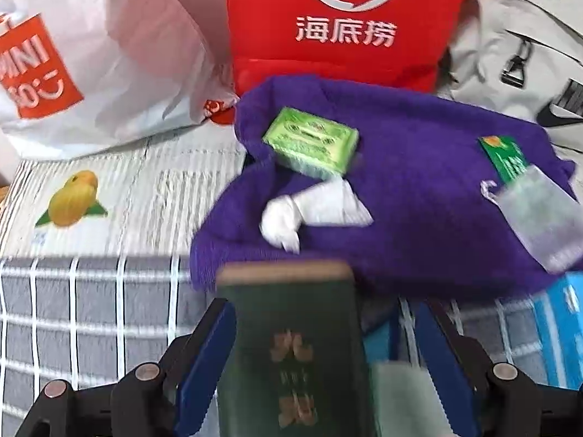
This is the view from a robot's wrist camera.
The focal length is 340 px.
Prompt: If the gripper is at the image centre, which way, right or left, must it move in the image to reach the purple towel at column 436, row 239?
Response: Right.

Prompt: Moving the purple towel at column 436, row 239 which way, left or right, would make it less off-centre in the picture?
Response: Left.

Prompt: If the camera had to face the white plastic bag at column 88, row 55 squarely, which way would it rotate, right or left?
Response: Left.

